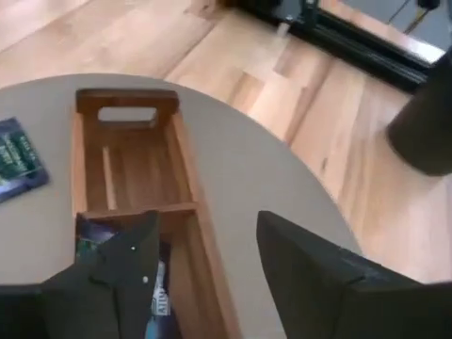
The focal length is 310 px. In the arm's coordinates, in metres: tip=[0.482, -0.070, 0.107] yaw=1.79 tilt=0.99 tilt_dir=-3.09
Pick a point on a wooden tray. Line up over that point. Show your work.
Wooden tray: at (134, 170)
Going straight down, the gripper lands at: (156, 297)
Gap right in the image ≈ -0.025 m
Gap up in the image ≈ 0.087 m
Image right, in the arm's axes = (cos(yaw), sin(yaw)) = (cos(1.79), sin(1.79)) = (-0.217, 0.976)
Image up, in the arm's axes = (-sin(yaw), cos(yaw)) = (-0.976, -0.217)
Move = gap right × image right + gap up × image up = -0.025 × (-0.217, 0.976) + 0.087 × (-0.976, -0.217) = (-0.079, -0.043) m
New position = tip + move = (0.482, -0.070) + (-0.079, -0.043) = (0.403, -0.113) m
Distance to move = √((-0.079)² + (-0.043)²) = 0.090 m
Lined up already (within 0.02 m)? 0.090 ≥ 0.02, so no
